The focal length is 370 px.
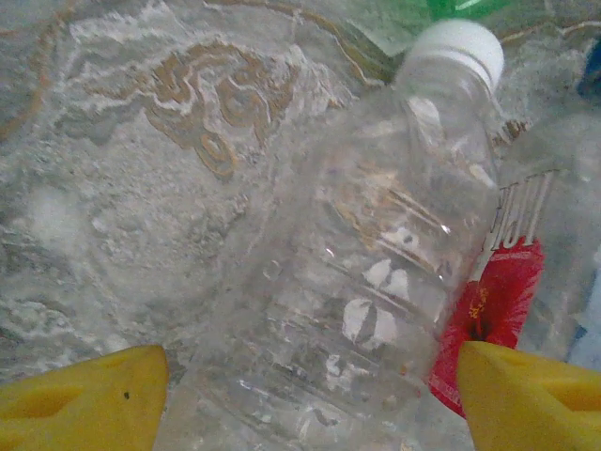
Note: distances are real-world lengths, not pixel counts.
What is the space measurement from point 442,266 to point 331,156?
6.0cm

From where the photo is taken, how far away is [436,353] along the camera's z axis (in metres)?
0.141

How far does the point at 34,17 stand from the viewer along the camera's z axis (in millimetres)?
122

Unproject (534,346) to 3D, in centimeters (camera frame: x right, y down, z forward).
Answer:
(7.0, 3.6, 11.0)

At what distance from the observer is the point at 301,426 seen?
0.131m

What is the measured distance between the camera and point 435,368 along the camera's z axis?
138 mm

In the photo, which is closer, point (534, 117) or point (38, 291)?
point (38, 291)

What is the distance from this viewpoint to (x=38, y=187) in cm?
12.0

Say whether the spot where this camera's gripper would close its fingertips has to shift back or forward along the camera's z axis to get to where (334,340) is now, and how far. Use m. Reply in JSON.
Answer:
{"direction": "forward", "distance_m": 0.041}

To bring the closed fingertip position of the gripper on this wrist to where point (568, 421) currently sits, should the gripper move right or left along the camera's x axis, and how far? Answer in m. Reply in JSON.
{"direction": "right", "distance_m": 0.039}

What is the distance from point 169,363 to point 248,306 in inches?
1.27

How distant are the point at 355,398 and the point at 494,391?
6.9 cm

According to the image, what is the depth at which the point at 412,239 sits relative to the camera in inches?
5.48

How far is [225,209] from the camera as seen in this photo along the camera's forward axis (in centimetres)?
13.0

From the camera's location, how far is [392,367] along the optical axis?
5.41 inches

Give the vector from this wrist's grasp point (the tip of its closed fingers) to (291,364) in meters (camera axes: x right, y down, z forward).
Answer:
(-0.006, 0.014, 0.038)

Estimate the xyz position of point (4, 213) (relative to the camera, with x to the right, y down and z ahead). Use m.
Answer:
(-0.097, -0.004, 0.118)

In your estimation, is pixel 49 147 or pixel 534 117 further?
pixel 534 117

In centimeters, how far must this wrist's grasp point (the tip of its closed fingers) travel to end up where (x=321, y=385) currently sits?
4.6

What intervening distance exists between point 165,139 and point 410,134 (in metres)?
0.090

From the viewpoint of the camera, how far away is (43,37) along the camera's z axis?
0.122 meters

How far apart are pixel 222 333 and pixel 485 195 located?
0.111 metres

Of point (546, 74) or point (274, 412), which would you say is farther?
point (546, 74)

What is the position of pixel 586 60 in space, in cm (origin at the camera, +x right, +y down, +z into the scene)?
(12.1, -7.1, 15.7)

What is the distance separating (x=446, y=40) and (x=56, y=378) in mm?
142
